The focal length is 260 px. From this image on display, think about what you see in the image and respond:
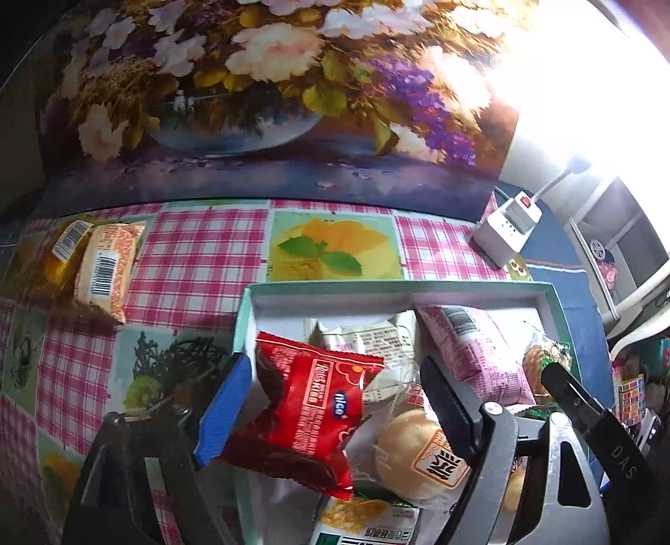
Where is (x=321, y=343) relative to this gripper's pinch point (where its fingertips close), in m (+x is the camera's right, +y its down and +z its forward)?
(-0.007, 0.000, 0.024)

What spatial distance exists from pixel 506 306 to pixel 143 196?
0.404 metres

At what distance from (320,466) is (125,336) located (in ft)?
0.591

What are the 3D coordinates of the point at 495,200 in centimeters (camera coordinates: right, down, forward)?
(23.4, -12.6, 30.2)

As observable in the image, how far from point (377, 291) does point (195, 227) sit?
177mm

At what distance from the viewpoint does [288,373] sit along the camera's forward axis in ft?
0.388

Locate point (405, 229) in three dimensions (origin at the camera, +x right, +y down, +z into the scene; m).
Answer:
(0.071, -0.058, 0.244)

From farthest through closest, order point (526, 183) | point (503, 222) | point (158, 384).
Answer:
point (526, 183)
point (503, 222)
point (158, 384)

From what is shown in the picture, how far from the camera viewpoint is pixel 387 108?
0.591ft

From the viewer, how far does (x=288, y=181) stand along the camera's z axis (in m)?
0.230

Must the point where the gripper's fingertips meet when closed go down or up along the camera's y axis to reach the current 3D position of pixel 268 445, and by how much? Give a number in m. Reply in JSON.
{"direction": "down", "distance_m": 0.037}

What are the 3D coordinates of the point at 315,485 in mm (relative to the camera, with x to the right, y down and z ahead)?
(-9, 95, 97)

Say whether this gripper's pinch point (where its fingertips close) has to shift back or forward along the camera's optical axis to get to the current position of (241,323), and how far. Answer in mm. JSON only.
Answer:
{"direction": "forward", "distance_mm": 19}

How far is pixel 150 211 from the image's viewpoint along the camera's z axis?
0.220m

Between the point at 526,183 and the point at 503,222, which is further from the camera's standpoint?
the point at 526,183

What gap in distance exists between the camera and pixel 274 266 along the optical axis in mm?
205

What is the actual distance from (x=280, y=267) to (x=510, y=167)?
16.14 inches

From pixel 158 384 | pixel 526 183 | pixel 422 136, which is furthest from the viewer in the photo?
pixel 526 183

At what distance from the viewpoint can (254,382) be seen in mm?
155

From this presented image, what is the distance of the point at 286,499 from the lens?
0.119 metres

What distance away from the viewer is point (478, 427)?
6.3 cm

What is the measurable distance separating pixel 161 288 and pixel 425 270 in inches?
9.13

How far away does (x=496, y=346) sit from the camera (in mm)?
129

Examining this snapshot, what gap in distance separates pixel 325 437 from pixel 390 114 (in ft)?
0.786

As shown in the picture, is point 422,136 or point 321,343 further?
point 422,136

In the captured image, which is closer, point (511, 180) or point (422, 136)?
point (422, 136)

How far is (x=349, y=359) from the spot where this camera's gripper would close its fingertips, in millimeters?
9
